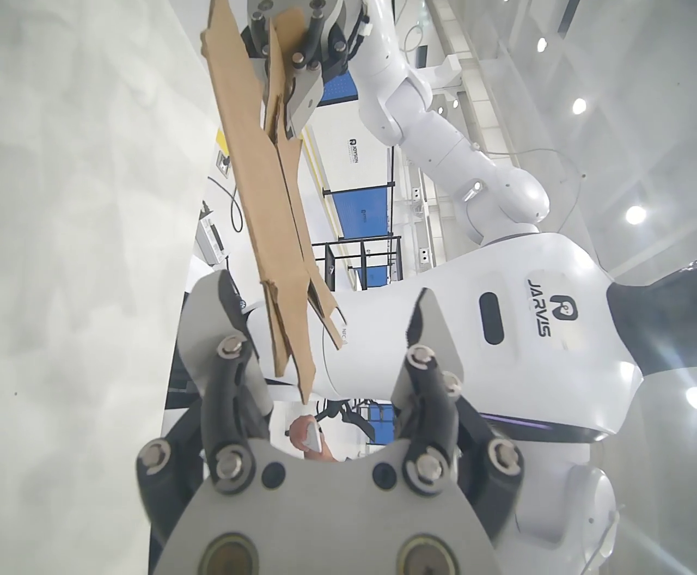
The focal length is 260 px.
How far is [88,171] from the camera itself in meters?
0.262

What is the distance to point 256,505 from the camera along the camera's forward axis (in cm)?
5.2

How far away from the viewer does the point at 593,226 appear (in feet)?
11.074

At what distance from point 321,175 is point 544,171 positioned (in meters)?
3.544

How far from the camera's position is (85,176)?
0.853ft

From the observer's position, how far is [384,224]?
441.8 cm

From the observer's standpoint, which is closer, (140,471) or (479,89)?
(140,471)

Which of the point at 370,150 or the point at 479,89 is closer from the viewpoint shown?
the point at 370,150

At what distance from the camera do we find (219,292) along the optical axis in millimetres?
107

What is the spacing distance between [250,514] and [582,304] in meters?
0.406

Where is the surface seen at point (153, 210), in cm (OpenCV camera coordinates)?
(-25.1, -11.4, 35.5)

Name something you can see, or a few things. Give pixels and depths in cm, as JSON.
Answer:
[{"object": "blue panels", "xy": [364, 209], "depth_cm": 425.5}]

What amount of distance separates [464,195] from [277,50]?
44.0cm

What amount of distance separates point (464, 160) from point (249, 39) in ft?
1.349

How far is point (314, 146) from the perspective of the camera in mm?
3679

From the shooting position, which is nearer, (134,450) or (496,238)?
(134,450)

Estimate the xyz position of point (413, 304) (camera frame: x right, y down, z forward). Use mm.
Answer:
(129, 19, 417)

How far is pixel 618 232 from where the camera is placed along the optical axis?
3065mm
